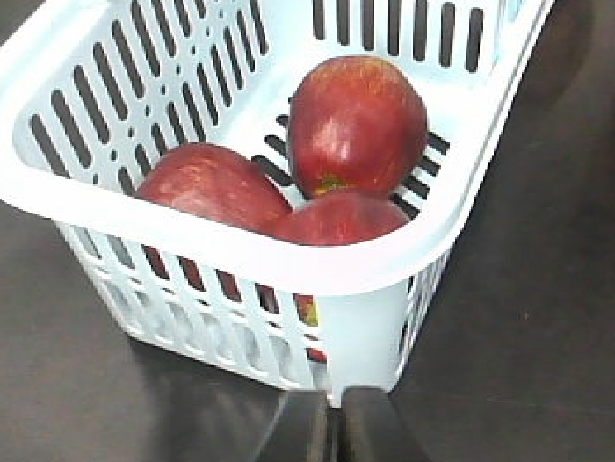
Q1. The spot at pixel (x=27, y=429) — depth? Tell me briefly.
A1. Roughly 40.4 centimetres from the viewpoint.

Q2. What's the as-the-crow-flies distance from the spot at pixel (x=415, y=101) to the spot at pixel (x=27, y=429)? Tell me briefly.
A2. Approximately 24.3 centimetres.

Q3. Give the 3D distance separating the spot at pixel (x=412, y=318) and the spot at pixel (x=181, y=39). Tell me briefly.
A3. They're about 19.1 centimetres apart.

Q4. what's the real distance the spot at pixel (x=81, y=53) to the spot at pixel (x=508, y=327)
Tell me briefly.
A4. 22.3 centimetres or so.

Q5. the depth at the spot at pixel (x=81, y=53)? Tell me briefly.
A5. The spot at pixel (x=81, y=53) sits about 37.7 centimetres away.

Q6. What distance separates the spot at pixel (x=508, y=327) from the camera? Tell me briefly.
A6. About 40.4 centimetres from the camera.

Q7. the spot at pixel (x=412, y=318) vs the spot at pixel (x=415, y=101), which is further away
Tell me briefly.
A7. It would be the spot at pixel (x=415, y=101).

